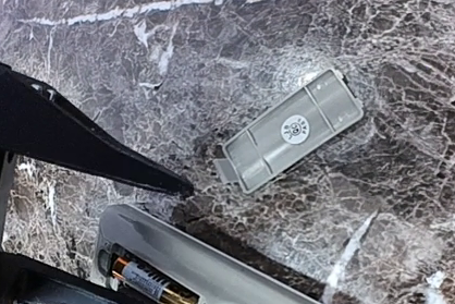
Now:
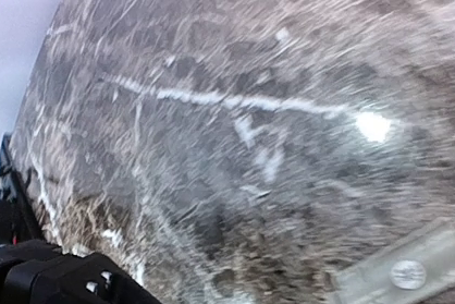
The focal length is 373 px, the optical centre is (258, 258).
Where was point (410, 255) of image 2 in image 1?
[297, 107]
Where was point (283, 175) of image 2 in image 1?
[176, 64]
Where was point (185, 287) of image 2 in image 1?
[90, 195]
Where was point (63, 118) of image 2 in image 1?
out of view
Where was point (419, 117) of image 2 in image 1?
out of view
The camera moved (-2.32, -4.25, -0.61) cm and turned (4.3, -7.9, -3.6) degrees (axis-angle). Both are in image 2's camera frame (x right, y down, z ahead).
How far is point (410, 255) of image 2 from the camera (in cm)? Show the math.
Same point in image 1: (297, 107)
Lens distortion: too large to triangulate
Estimated depth: about 13.8 cm
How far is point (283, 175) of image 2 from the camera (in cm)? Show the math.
Same point in image 1: (176, 64)
Lens distortion: too large to triangulate
Estimated depth: about 17.5 cm
